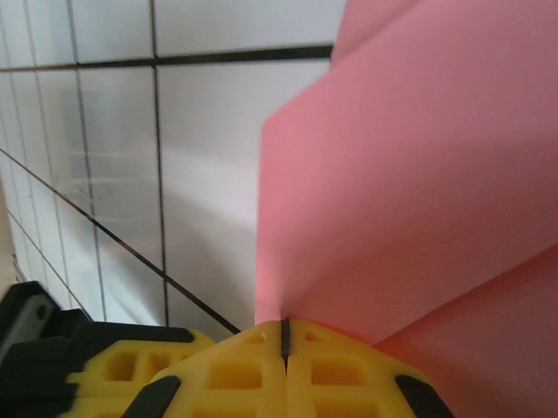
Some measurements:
> Camera distance of point (x=207, y=222)? A rough figure will do.
Approx. 0.14 m
> Along the viewing direction, how far away is point (x=381, y=105)? A rough figure will do.
Approx. 0.07 m
> Next, the distance between point (x=207, y=222) and point (x=48, y=93). A rough figure will do.
Approx. 0.22 m
> Which sits closer to the camera, point (x=312, y=184) or point (x=48, y=93), in this frame?
Point (x=312, y=184)
> Can you tell if point (x=39, y=221) is closer to the camera than point (x=76, y=270)?
No
